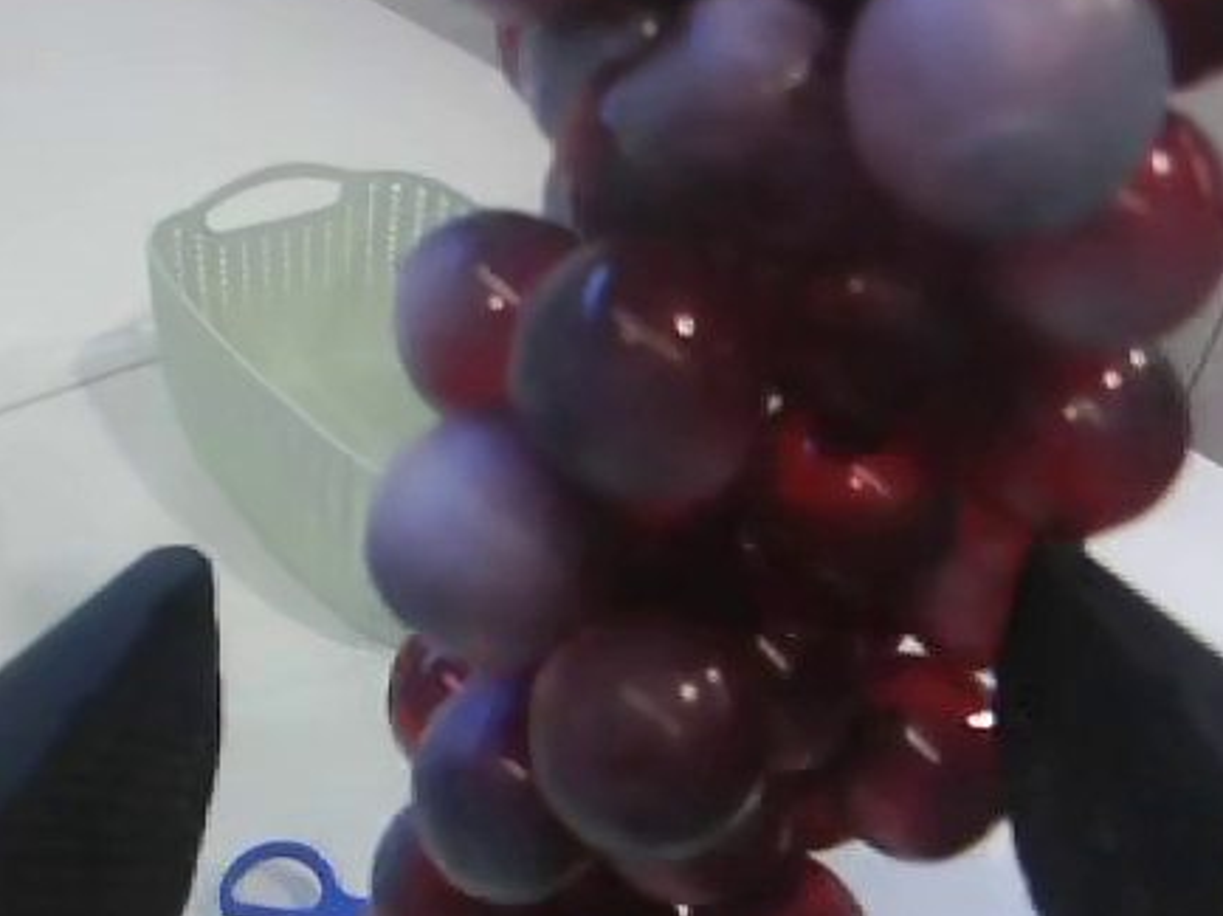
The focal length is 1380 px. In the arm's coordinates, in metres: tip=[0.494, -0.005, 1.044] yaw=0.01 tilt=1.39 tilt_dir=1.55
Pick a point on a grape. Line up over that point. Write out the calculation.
Grape: pixel (1010, 63)
Spot straight below the gripper: (612, 682)
Offset right in the picture ≈ 0.017 m
Offset up in the picture ≈ 0.005 m
Picture right, in the arm's axes = (cos(yaw), sin(yaw)) = (cos(0.01), sin(0.01)) = (1.000, 0.010)
Picture up, in the arm's axes = (-sin(yaw), cos(yaw)) = (-0.010, 1.000)
Move = offset right × picture right + offset up × picture up = 0.017 × (1.000, 0.010) + 0.005 × (-0.010, 1.000) = (0.017, 0.005) m
Target = tip + move = (0.494, -0.005) + (0.017, 0.005) = (0.511, 0.000) m
Distance to move = √(0.017² + 0.005²) = 0.018 m
Already lined up (within 0.02 m)? 0.018 < 0.02, so yes
